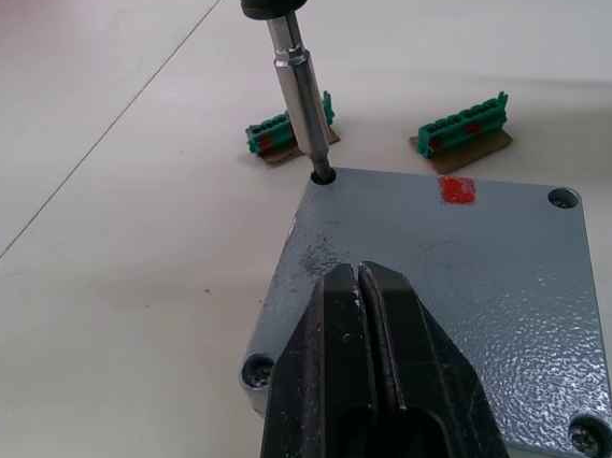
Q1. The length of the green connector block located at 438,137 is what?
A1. 4.7 cm

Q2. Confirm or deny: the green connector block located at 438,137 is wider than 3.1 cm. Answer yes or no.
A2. no

